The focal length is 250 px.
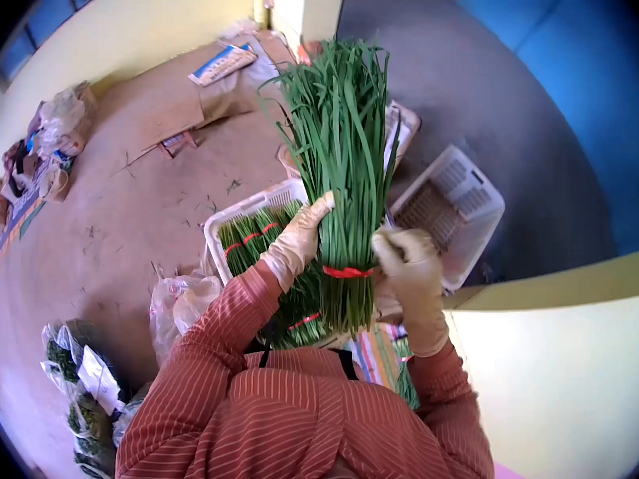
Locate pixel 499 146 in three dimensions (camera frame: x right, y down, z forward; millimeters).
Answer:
(1485, -783, 1520)

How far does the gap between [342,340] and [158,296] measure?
0.948 metres

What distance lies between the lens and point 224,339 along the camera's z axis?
28.6 cm

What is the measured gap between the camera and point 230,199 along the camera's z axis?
1349 mm

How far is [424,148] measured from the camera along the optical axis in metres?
1.628

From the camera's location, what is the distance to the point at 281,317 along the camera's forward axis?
869 mm

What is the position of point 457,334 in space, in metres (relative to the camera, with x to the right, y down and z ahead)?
(0.650, 0.452, 0.968)

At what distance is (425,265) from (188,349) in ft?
1.021

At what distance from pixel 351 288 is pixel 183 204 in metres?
1.350

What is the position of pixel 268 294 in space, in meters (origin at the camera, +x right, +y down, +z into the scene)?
(-0.073, 0.077, 0.335)

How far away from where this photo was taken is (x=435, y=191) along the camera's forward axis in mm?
1419

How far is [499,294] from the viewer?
1.052 meters

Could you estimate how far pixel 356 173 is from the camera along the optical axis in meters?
0.314

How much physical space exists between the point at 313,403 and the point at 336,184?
266mm

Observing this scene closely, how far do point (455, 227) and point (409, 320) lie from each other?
1.344 meters

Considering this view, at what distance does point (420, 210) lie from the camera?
55.09 inches

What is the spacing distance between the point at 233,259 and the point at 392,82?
2103 mm

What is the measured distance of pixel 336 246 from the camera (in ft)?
1.161

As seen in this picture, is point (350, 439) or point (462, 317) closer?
point (350, 439)
